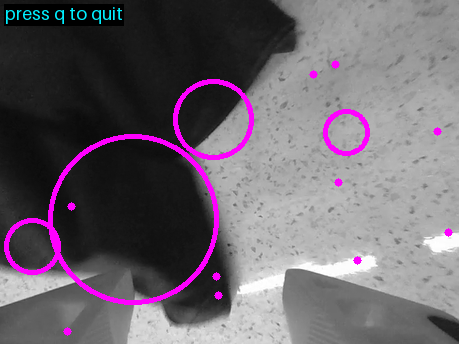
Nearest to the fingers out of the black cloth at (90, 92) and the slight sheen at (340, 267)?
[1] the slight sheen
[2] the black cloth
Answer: [1] the slight sheen
